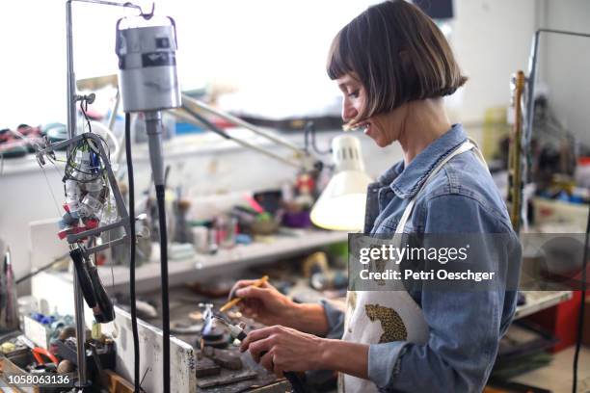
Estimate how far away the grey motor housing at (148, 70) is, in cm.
92.1
